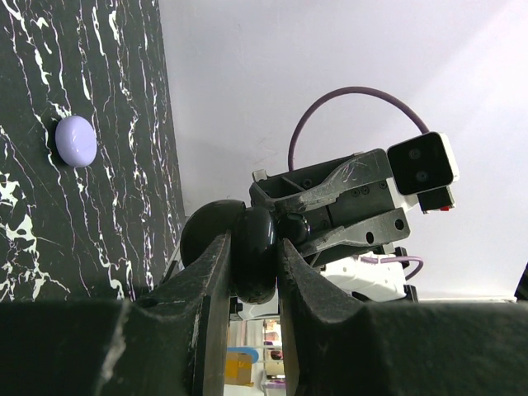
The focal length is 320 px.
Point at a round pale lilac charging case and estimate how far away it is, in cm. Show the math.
Position in the image: (76, 140)
Endpoints: (72, 115), (79, 167)
Span in the image = √((79 − 72)² + (167 − 115)²) = 52 px
Physical span ≈ 4.8 cm
Depth = focal length × physical span / span in the image = 320 × 4.8 / 52 = 29.5 cm
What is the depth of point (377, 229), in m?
0.214
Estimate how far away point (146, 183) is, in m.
0.535
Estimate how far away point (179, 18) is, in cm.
66.4
